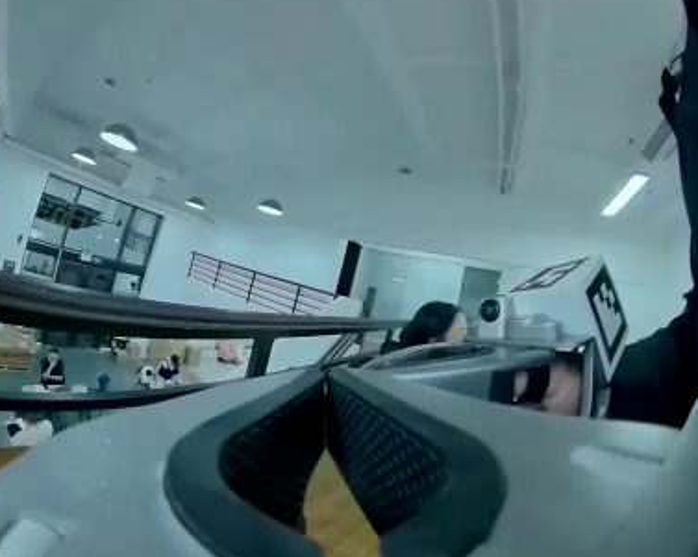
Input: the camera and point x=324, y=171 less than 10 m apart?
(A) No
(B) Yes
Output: (B)
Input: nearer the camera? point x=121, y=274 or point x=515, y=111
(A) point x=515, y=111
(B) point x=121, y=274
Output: (A)
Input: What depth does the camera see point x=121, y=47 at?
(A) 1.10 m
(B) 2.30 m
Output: (B)
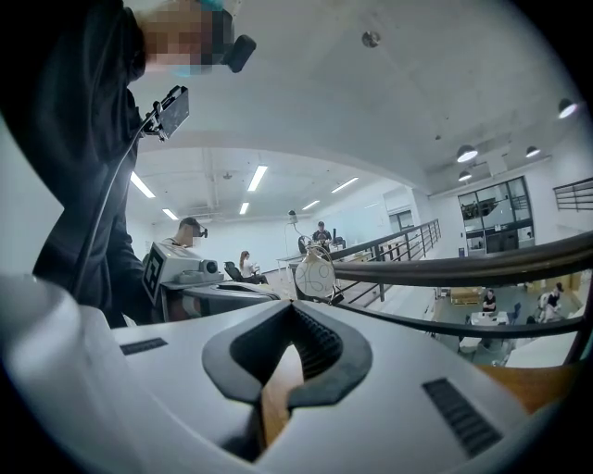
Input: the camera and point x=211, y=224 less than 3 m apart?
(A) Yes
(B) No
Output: (B)
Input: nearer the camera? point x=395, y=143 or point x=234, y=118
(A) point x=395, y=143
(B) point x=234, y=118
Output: (B)
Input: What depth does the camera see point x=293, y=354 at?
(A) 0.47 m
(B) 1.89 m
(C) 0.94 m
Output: (A)
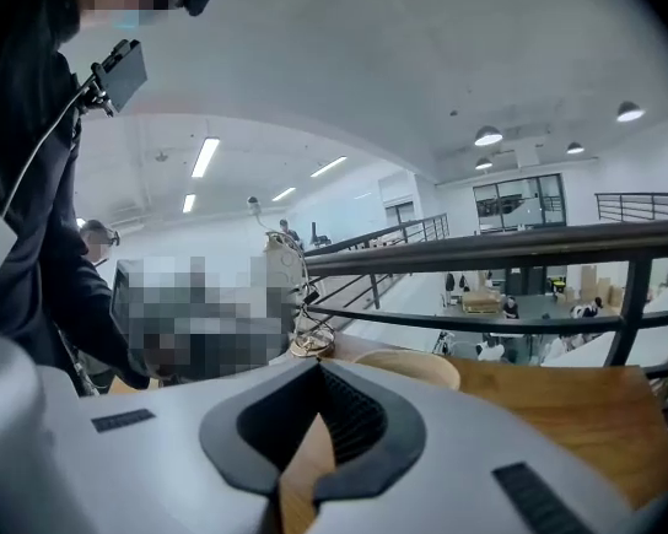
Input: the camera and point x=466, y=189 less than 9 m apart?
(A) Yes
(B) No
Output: (A)
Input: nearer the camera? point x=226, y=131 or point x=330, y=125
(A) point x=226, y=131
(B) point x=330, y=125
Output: (B)
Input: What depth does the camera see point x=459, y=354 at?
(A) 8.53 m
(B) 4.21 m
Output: (B)
